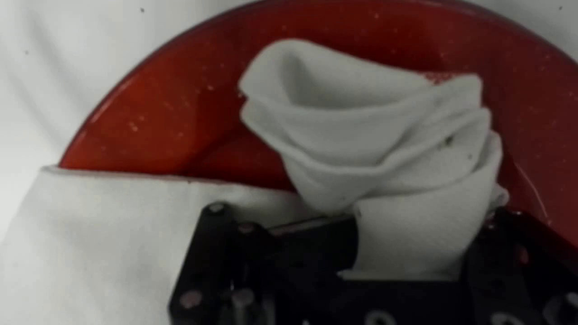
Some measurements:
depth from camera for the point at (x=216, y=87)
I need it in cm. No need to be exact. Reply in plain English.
The z-distance from the camera to the point at (x=216, y=87) is 12 centimeters.
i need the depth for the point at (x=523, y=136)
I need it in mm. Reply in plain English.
From the viewpoint of this photo, the point at (x=523, y=136) is 132 millimeters away.
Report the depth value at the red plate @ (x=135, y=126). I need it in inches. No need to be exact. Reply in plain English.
Looking through the camera, the red plate @ (x=135, y=126) is about 5 inches away.
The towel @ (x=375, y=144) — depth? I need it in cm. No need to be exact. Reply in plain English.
The towel @ (x=375, y=144) sits 12 centimeters from the camera.
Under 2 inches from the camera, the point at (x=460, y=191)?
no
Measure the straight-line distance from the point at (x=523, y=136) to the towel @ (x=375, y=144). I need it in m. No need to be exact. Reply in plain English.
From the point at (x=523, y=136) to the towel @ (x=375, y=144) it is 0.06 meters.
